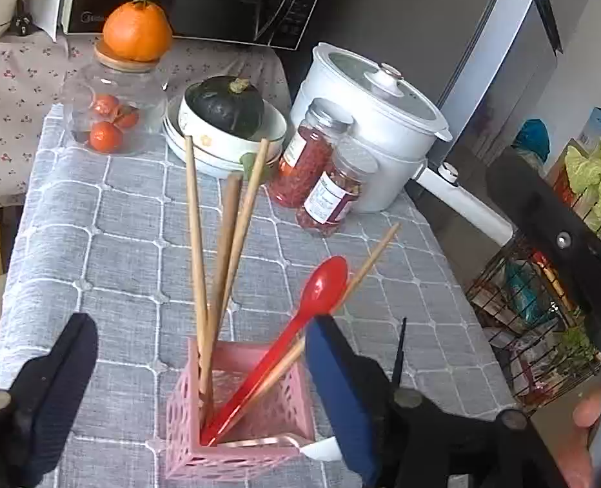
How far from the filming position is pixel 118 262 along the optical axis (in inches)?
13.81

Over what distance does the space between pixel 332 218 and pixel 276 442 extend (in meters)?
0.33

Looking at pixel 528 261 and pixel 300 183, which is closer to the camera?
pixel 300 183

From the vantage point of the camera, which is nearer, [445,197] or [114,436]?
[114,436]

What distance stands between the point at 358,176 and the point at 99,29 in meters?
0.39

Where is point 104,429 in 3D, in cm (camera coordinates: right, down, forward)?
(-13.7, 14.2, 24.5)

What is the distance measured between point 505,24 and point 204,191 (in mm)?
628

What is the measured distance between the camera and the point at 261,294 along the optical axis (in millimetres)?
415

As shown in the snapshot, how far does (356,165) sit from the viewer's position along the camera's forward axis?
0.46m

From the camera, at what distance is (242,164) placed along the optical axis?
18.62 inches

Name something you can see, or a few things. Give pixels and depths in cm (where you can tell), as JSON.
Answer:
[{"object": "pink lattice holder", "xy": [269, 423], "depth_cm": 26.5}, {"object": "white pot", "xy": [373, 117], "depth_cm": 49.1}, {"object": "grey checked tablecloth", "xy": [122, 227], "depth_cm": 38.2}, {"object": "green squash", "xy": [226, 117], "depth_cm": 47.4}, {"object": "glass jar", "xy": [113, 111]}, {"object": "red spoon", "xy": [280, 336]}]

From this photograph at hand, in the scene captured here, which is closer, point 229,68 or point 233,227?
point 233,227

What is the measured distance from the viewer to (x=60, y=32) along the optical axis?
0.40 metres

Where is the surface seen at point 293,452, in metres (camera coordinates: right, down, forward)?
(0.002, 0.122, 0.210)

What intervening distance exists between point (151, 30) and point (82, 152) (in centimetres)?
17.6

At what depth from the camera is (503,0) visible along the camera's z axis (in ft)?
1.88

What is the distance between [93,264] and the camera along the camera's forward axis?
1.096ft

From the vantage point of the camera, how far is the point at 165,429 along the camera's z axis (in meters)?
0.27
